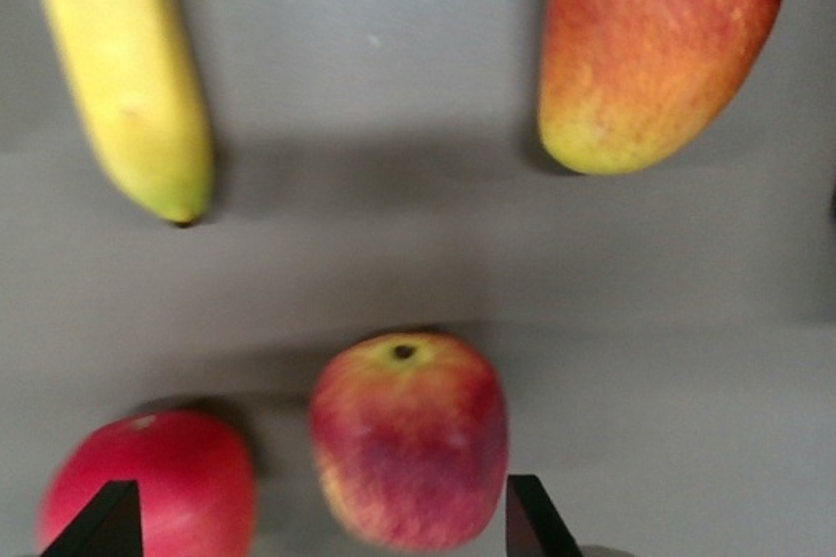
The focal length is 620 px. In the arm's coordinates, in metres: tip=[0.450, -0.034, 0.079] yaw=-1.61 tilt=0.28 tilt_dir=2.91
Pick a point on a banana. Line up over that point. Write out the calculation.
Banana: at (112, 26)
Where the gripper would land: (341, 397)
Gap right in the picture ≈ -0.064 m
Gap up in the picture ≈ 0.117 m
Picture right, in the arm's axes = (cos(yaw), sin(yaw)) = (cos(-1.61), sin(-1.61)) = (-0.039, -0.999)
Picture up, in the arm's axes = (-sin(yaw), cos(yaw)) = (0.999, -0.039)
Move = gap right × picture right + gap up × picture up = -0.064 × (-0.039, -0.999) + 0.117 × (0.999, -0.039) = (0.119, 0.059) m
Target = tip + move = (0.450, -0.034) + (0.119, 0.059) = (0.569, 0.025) m
Length of the move = √(0.119² + 0.059²) = 0.133 m
Lined up to begin with (within 0.02 m)? 0.133 ≥ 0.02, so no
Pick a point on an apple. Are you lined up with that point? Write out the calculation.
Apple: at (411, 439)
Where the gripper would land: (341, 397)
Gap right in the picture ≈ 0.022 m
Gap up in the picture ≈ -0.007 m
Picture right, in the arm's axes = (cos(yaw), sin(yaw)) = (cos(-1.61), sin(-1.61)) = (-0.039, -0.999)
Picture up, in the arm's axes = (-sin(yaw), cos(yaw)) = (0.999, -0.039)
Move = gap right × picture right + gap up × picture up = 0.022 × (-0.039, -0.999) + (-0.007) × (0.999, -0.039) = (-0.008, -0.022) m
Target = tip + move = (0.450, -0.034) + (-0.008, -0.022) = (0.442, -0.056) m
Length of the move = √((-0.008)² + (-0.022)²) = 0.023 m
Lined up (within 0.02 m)? 0.023 ≥ 0.02, so no
